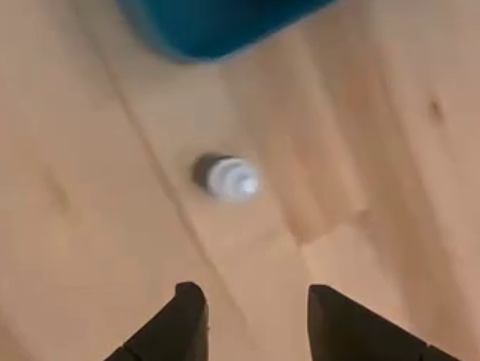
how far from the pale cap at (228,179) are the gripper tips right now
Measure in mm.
Around 89 millimeters.
